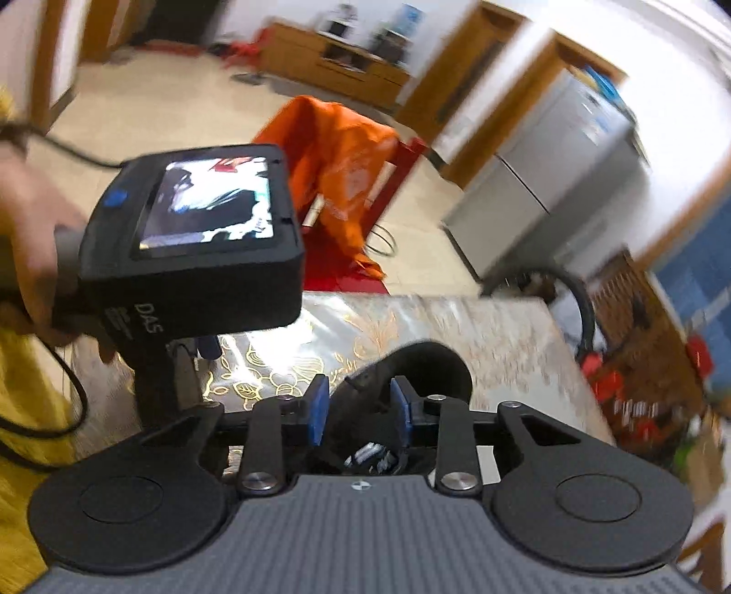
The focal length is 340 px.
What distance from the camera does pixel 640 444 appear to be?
1032mm

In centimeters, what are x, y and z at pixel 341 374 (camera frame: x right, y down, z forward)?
(-2.1, 6.9, 31.0)

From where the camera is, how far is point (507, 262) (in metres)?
2.10

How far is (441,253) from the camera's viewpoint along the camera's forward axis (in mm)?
2159

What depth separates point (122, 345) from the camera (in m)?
0.09

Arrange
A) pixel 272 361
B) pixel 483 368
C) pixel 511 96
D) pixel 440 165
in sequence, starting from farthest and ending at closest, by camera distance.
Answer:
pixel 440 165 > pixel 511 96 > pixel 483 368 > pixel 272 361

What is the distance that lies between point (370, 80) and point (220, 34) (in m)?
1.74

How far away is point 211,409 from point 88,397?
0.18 m

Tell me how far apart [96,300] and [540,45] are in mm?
3508

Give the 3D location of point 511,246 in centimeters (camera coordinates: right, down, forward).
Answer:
(91.5, -33.0, 196.5)

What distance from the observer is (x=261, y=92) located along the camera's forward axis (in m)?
2.39

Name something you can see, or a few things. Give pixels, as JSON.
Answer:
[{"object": "shoe", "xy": [425, 365]}]

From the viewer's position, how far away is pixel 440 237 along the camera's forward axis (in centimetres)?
230.5

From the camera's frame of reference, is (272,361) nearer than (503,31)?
Yes

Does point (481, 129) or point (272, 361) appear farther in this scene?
point (481, 129)

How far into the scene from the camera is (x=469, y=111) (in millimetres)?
2873

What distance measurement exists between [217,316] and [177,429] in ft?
0.11

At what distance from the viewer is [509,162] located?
1.92 m
